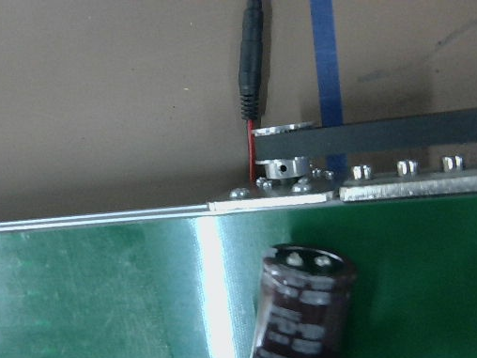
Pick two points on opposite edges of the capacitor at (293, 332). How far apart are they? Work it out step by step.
Real size ≈ 2.8 cm
Opposite edges: (256, 325), (339, 342)
Size in pixels = √((339 - 256)² + (342 - 325)²) = 85 px
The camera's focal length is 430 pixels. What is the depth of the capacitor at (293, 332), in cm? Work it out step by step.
Depth = focal length · real size / size in pixels = 430 · 2.8 / 85 = 14.2 cm
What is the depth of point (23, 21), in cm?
25.0
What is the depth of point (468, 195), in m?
0.133
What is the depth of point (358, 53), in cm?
19.7
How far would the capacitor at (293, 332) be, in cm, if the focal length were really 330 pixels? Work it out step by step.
Depth = focal length · real size / size in pixels = 330 · 2.8 / 85 = 10.9 cm
